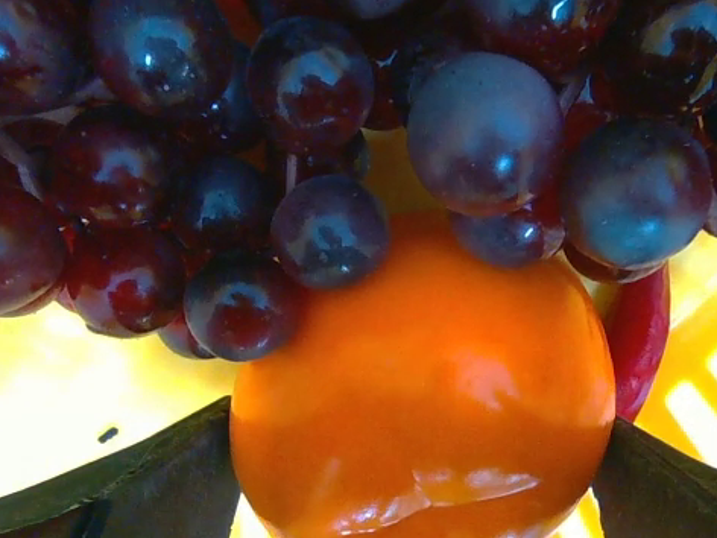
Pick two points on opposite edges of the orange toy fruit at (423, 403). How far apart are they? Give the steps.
Actual size ≈ 6.3 cm
Edge pixels: (316, 296), (551, 530)
Apparent size = √((551 − 316)² + (530 − 296)²) = 332 px
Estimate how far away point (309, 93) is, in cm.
8.0
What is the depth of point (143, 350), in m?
0.146
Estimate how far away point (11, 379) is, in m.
0.143
